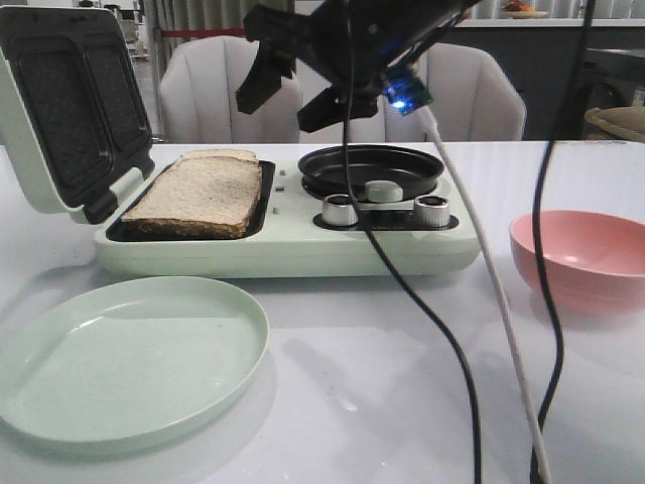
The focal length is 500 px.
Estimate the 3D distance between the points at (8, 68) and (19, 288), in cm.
21.0
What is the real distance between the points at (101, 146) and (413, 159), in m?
0.355
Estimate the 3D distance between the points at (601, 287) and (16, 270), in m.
0.535
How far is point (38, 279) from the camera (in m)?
0.486
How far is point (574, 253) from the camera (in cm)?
47.8
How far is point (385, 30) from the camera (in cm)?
34.2
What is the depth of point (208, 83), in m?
1.756
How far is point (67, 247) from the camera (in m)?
0.556
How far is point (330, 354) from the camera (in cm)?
37.9
